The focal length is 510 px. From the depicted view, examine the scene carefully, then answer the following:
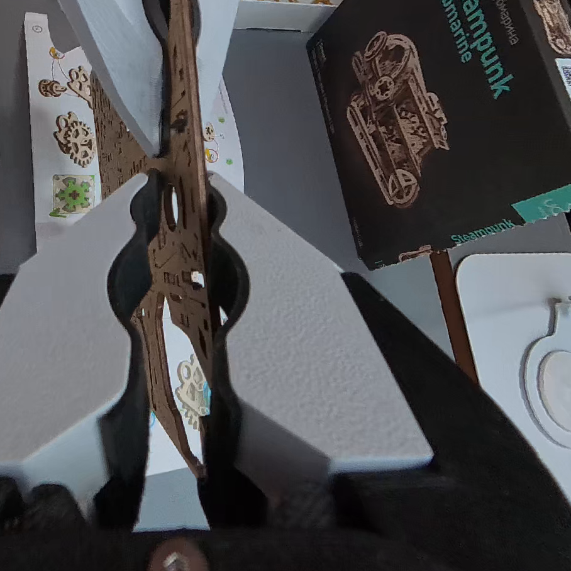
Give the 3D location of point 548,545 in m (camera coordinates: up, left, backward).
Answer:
(-0.028, -0.027, -0.067)

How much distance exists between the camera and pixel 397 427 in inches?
2.97

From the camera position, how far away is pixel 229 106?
0.35 m

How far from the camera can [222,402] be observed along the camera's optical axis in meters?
0.08

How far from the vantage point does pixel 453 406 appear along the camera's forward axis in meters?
0.08

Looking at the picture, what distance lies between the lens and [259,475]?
7.8 centimetres

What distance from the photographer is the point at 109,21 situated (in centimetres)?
11.7

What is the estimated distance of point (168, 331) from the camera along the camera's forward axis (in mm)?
312

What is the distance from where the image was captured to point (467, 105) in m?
0.30

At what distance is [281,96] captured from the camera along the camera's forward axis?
15.62 inches

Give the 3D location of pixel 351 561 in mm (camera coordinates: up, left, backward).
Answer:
(-27, -5, -57)
